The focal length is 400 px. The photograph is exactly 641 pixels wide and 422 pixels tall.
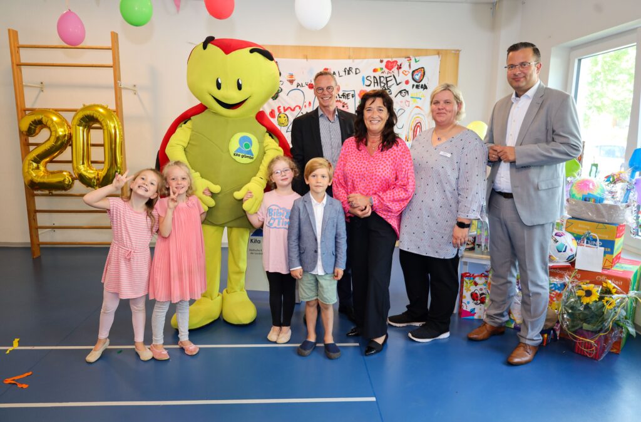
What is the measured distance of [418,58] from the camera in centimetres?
445

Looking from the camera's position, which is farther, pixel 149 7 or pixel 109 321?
pixel 149 7

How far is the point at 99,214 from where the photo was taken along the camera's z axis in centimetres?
454

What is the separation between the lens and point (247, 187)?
251 cm

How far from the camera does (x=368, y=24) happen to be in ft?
14.5

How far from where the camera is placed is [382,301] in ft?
7.61

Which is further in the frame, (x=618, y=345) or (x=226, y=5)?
(x=226, y=5)

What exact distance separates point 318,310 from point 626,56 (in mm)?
3115

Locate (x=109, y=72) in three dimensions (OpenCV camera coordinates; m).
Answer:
(-2.27, -1.49, 4.33)

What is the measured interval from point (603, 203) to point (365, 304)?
1.62 meters

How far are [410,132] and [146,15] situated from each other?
287 cm

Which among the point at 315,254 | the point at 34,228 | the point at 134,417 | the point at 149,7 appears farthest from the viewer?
the point at 34,228

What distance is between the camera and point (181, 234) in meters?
2.24

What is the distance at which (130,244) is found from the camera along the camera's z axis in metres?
2.14

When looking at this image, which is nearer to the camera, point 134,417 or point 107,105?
point 134,417

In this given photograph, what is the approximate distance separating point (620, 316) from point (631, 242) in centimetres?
104

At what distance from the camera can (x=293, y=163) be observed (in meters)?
2.40

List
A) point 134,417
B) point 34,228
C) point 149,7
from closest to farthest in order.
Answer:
point 134,417 → point 149,7 → point 34,228

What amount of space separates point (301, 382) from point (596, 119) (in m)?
3.36

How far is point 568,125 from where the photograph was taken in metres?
2.09

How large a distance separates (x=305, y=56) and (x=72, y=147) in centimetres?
248

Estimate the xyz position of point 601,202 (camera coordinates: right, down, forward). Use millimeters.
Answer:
(1767, -51, 2533)

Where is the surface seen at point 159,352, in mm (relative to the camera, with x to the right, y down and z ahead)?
(-904, 793, 2266)
